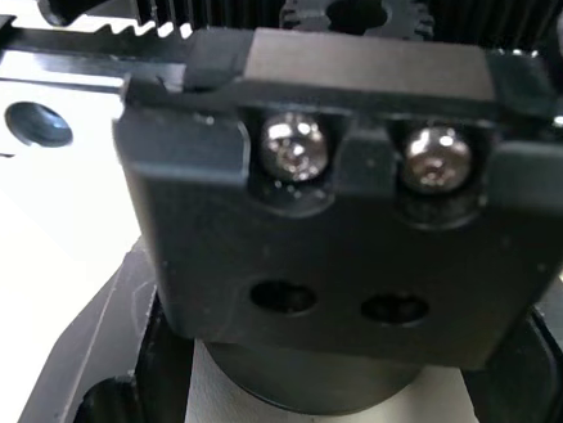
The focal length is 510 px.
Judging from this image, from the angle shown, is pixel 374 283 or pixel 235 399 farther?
pixel 235 399

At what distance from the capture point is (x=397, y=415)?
0.302 ft

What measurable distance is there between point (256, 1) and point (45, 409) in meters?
0.057

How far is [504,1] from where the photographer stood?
0.223 ft

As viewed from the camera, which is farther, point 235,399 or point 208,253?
point 235,399

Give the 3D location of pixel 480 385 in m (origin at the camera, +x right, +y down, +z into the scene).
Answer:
(0.030, 0.026, 0.077)

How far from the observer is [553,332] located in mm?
64

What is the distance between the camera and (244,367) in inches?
3.06

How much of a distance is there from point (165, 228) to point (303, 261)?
0.046ft

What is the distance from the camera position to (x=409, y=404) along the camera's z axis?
0.093 meters

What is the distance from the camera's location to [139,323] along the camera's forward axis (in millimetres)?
64

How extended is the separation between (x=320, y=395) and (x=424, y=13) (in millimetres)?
56

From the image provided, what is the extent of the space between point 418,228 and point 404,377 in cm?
4.8

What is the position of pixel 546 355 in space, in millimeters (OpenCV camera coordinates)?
(33, 18, 63)

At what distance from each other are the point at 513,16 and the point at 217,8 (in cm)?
4.1

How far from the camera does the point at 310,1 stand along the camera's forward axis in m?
0.062

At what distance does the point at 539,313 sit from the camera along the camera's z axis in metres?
0.066

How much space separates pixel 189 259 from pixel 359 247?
1.7 centimetres

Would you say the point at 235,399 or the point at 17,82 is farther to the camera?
the point at 235,399

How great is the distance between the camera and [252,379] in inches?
3.20

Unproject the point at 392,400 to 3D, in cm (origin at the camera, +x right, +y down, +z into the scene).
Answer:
(2.0, 3.5, 9.4)
